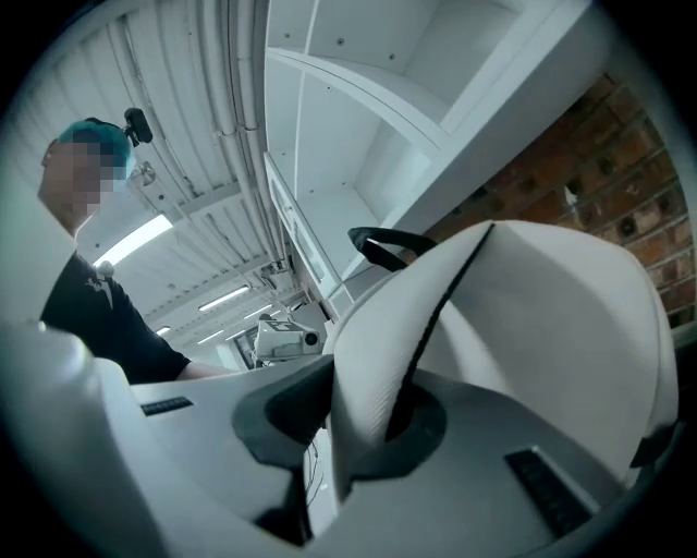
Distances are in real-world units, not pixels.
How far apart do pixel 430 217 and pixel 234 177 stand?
2.052m

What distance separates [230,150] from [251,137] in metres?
0.179

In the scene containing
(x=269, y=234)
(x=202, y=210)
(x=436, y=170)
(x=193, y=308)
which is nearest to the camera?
(x=436, y=170)

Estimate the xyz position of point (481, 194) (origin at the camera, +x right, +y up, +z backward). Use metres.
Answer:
(0.318, 0.194, -0.301)

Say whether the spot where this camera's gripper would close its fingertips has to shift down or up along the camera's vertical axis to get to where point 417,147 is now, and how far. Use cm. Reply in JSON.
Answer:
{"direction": "up", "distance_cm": 17.8}

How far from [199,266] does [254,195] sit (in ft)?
6.419

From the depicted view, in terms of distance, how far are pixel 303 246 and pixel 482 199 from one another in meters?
0.649

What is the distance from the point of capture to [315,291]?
9.577ft

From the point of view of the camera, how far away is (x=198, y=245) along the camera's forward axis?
1942 mm

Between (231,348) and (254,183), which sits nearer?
(254,183)

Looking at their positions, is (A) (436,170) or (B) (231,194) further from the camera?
(B) (231,194)

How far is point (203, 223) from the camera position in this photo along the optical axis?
66.52 inches

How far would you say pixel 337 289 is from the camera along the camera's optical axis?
53.4cm

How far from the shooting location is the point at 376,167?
46.3 cm

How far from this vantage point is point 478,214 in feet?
1.086

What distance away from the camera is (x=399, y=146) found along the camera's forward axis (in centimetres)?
36.0

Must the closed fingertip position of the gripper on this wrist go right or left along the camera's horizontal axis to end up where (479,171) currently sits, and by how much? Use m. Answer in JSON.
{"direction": "right", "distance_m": 0.192}

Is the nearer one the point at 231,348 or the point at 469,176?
the point at 469,176

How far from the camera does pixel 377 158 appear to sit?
0.441 m

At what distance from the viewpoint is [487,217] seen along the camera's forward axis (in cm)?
31.5

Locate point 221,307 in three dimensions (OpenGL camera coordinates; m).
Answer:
(-3.424, -0.843, -3.865)

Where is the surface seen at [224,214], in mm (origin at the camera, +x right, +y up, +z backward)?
(-1592, 824, -1802)

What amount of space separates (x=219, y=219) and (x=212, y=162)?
852 mm

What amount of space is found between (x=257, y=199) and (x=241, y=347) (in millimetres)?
4740

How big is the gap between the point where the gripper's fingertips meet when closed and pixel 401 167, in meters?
0.479

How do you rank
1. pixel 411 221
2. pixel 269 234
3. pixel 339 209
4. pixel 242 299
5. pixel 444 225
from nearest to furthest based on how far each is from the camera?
pixel 411 221 < pixel 444 225 < pixel 339 209 < pixel 269 234 < pixel 242 299

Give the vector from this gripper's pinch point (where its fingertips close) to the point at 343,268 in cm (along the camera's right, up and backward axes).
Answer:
(-0.2, 7.8, -38.6)
